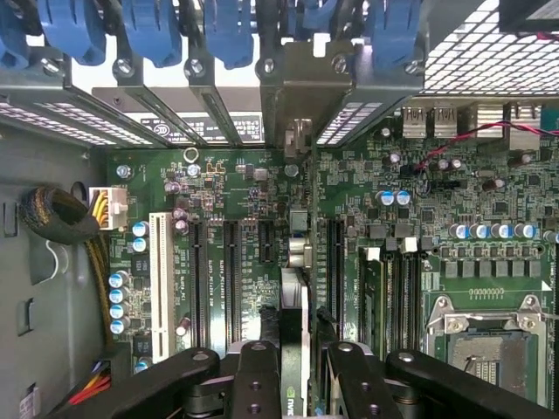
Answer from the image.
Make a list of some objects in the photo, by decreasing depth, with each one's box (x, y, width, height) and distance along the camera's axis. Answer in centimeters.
1. green computer motherboard: [108, 134, 451, 273], 20.9 cm
2. black expansion slot: [327, 220, 18, 119], 20.6 cm
3. black expansion slot: [224, 221, 18, 126], 20.6 cm
4. black expansion slot: [258, 221, 17, 42], 20.5 cm
5. black expansion slot: [189, 221, 21, 126], 20.3 cm
6. blue silver capacitor: [376, 190, 19, 17], 20.2 cm
7. blue silver capacitor: [394, 190, 17, 16], 20.1 cm
8. blue silver capacitor: [108, 271, 21, 17], 20.0 cm
9. blue silver capacitor: [132, 237, 16, 15], 20.0 cm
10. blue silver capacitor: [108, 287, 20, 17], 19.9 cm
11. blue silver capacitor: [110, 317, 20, 17], 19.8 cm
12. white expansion slot: [149, 213, 27, 149], 19.6 cm
13. red black wire: [415, 120, 144, 51], 19.0 cm
14. white power connector: [89, 187, 39, 43], 18.7 cm
15. blue plastic clip: [303, 0, 34, 32], 8.8 cm
16. blue plastic clip: [363, 0, 58, 71], 8.5 cm
17. blue plastic clip: [204, 0, 50, 69], 8.5 cm
18. blue plastic clip: [38, 0, 69, 65], 8.3 cm
19. blue plastic clip: [122, 0, 60, 68], 8.2 cm

